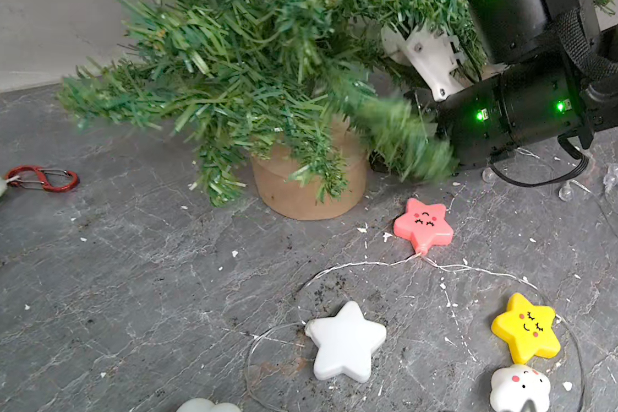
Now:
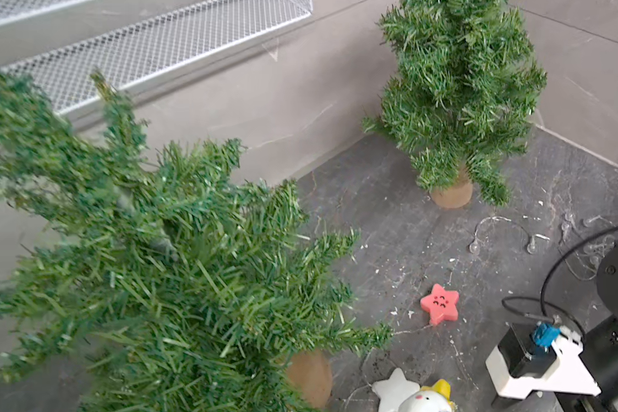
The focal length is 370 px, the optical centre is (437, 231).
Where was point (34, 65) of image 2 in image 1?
out of view
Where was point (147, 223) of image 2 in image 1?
out of view
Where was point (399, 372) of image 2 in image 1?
[355, 309]
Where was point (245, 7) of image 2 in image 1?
out of view
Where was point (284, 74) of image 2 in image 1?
out of view
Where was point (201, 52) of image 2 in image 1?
out of view
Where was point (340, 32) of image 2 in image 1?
out of view
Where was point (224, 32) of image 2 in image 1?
out of view
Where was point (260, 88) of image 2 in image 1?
out of view
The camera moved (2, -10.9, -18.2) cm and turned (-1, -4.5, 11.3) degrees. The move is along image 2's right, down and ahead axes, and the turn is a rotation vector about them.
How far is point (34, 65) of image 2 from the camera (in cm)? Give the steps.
In image 1: out of view, so can't triangulate
Estimated depth ≈ 39.5 cm
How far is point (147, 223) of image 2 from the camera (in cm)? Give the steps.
In image 1: out of view, so can't triangulate
Estimated depth ≈ 23.6 cm
